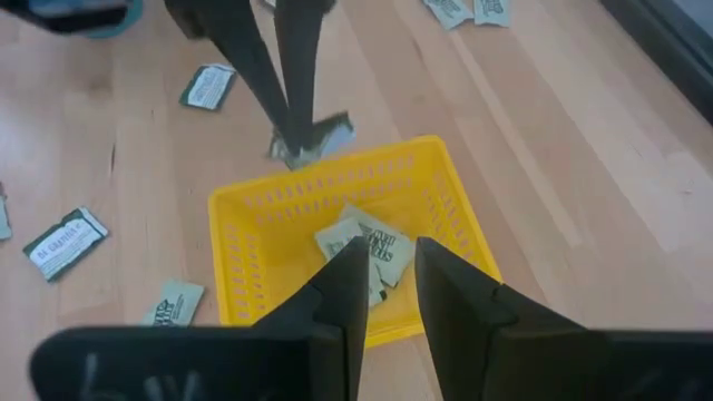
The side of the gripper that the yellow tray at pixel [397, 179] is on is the right.
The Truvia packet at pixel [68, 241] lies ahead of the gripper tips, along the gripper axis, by 150 millimetres.
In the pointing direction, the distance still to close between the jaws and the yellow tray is 149 millimetres.
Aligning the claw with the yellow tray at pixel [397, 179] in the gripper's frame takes 18 millimetres to the right and 21 millimetres down.
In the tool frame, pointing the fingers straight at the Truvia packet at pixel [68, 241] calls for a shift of 233 millimetres to the left and 71 millimetres down.
